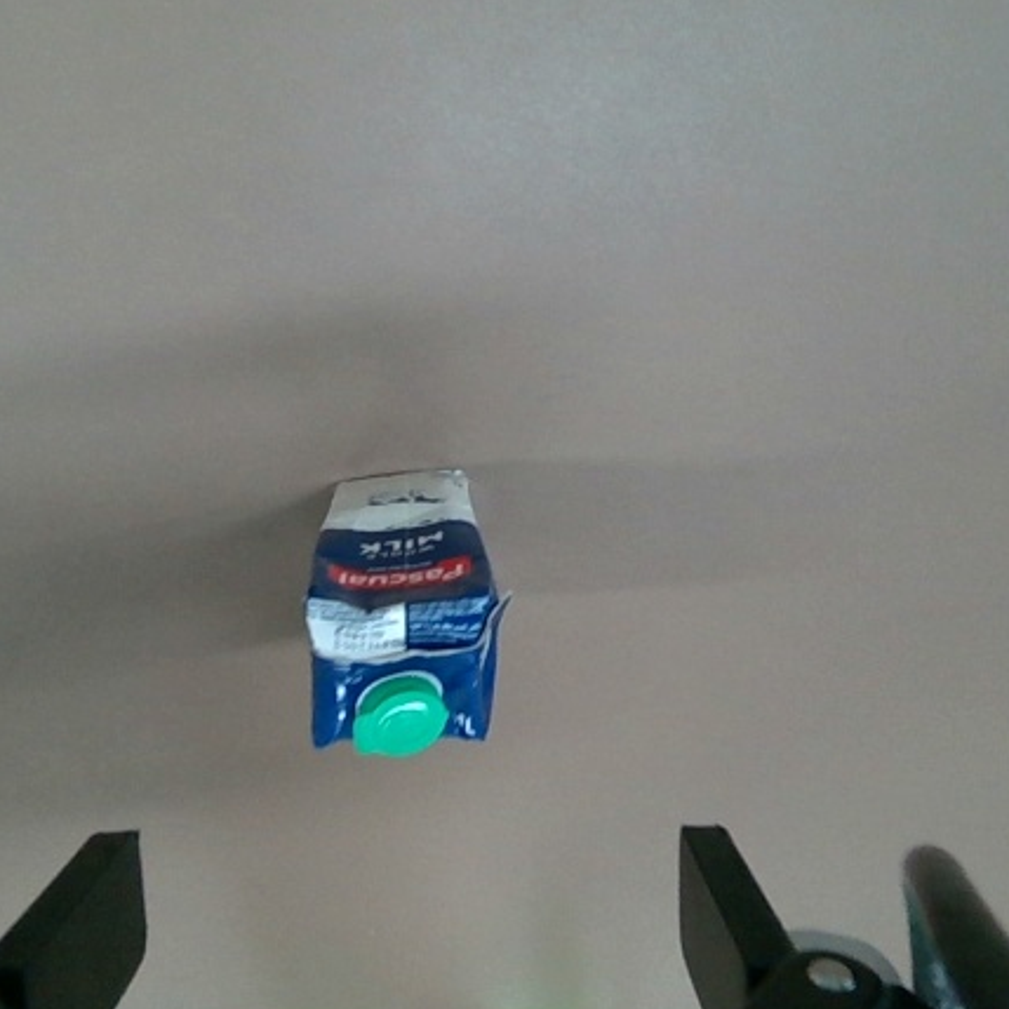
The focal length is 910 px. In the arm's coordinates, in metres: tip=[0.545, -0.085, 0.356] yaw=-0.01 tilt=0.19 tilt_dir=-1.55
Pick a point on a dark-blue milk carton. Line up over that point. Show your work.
Dark-blue milk carton: pixel (405, 607)
Going straight down, the gripper lands at: (440, 426)
Offset right in the picture ≈ -0.010 m
Offset up in the picture ≈ -0.023 m
Picture right, in the arm's axes = (cos(yaw), sin(yaw)) = (cos(-0.01), sin(-0.01)) = (1.000, -0.010)
Picture up, in the arm's axes = (-sin(yaw), cos(yaw)) = (0.010, 1.000)
Move = offset right × picture right + offset up × picture up = -0.010 × (1.000, -0.010) + (-0.023) × (0.010, 1.000) = (-0.010, -0.023) m
Target = tip + move = (0.545, -0.085) + (-0.010, -0.023) = (0.535, -0.108) m
Distance to move = √((-0.010)² + (-0.023)²) = 0.025 m
Lined up before the move (within 0.02 m)? 0.025 ≥ 0.02, so no
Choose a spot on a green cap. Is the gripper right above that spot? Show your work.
Green cap: pixel (401, 709)
Going straight down, the gripper lands at: (440, 426)
Offset right in the picture ≈ -0.012 m
Offset up in the picture ≈ -0.060 m
Picture right, in the arm's axes = (cos(yaw), sin(yaw)) = (cos(-0.01), sin(-0.01)) = (1.000, -0.010)
Picture up, in the arm's axes = (-sin(yaw), cos(yaw)) = (0.010, 1.000)
Move = offset right × picture right + offset up × picture up = -0.012 × (1.000, -0.010) + (-0.060) × (0.010, 1.000) = (-0.013, -0.060) m
Target = tip + move = (0.545, -0.085) + (-0.013, -0.060) = (0.532, -0.145) m
Distance to move = √((-0.013)² + (-0.060)²) = 0.061 m
Lined up (within 0.02 m)? 0.061 ≥ 0.02, so no
